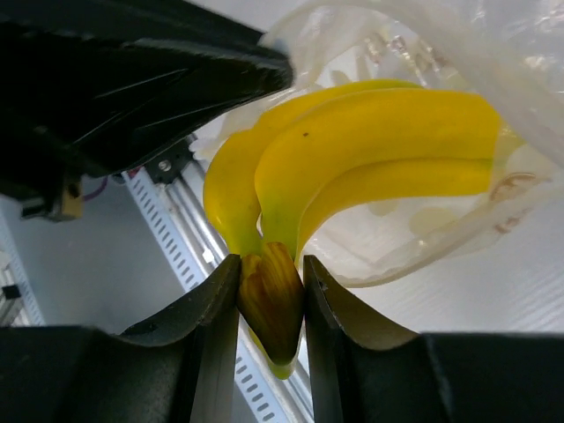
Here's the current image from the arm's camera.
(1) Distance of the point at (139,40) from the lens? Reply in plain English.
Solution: 3.8 inches.
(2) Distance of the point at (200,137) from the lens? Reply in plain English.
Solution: 15.6 inches.
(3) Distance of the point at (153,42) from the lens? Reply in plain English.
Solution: 3.9 inches.
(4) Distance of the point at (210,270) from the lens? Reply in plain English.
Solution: 15.9 inches.
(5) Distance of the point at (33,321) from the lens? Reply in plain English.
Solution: 25.5 inches.
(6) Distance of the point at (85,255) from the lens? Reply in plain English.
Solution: 21.4 inches.
